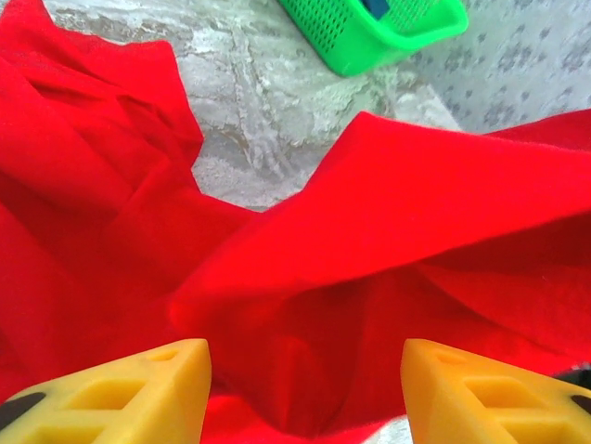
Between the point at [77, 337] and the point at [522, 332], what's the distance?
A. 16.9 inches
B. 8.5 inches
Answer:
B
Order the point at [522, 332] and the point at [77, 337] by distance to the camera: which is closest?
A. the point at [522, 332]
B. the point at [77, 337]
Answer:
A
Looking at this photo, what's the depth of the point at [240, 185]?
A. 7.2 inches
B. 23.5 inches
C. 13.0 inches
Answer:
C
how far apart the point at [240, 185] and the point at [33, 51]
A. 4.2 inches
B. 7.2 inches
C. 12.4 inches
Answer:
B
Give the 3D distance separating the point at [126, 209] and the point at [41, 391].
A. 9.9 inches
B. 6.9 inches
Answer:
B
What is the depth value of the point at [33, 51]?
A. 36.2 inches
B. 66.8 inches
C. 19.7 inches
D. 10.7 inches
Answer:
D
